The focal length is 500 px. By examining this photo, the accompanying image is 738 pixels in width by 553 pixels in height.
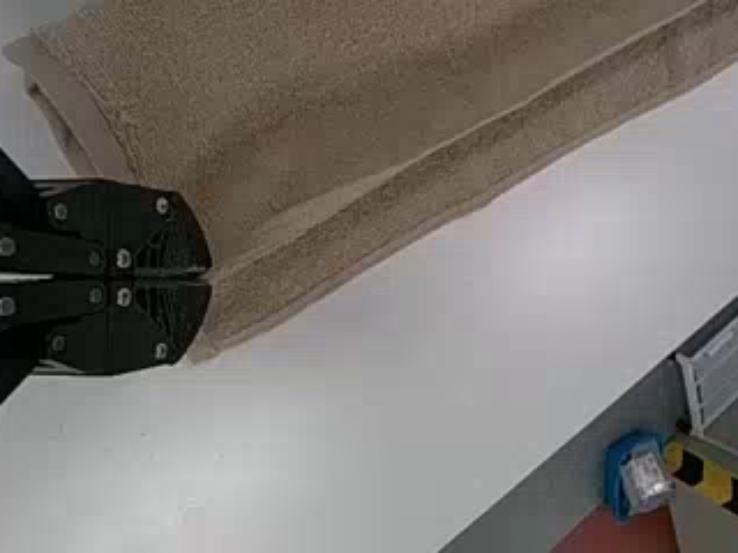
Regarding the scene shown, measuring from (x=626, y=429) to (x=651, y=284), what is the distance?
5.598 ft

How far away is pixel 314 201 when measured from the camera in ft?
0.880

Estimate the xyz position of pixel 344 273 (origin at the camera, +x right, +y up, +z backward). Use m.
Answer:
(-0.014, 0.002, -0.293)

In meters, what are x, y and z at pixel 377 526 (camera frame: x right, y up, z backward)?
(0.006, -0.180, -0.360)

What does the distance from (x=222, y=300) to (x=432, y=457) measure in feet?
0.654

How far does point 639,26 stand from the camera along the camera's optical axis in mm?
333

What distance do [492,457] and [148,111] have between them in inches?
13.26

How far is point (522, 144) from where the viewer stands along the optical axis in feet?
1.068

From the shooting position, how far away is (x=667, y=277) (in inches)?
16.95

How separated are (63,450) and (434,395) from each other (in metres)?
0.224

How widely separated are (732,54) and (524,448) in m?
0.361

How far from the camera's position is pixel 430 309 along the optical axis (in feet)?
1.093

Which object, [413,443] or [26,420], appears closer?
[26,420]

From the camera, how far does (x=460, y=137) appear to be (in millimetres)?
298

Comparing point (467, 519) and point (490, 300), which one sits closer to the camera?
point (490, 300)

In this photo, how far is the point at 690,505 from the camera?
196.2 centimetres

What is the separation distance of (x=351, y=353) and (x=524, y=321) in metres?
0.139

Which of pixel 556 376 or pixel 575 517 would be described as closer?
pixel 556 376

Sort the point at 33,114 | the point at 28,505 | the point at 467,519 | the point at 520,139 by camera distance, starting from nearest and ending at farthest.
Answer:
the point at 33,114
the point at 28,505
the point at 520,139
the point at 467,519

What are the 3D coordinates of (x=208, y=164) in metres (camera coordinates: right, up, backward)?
(-0.078, 0.055, -0.245)

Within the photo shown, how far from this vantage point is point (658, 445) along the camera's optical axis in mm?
1831

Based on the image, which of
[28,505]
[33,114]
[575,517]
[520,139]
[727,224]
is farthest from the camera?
[575,517]

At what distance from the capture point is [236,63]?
24.1cm
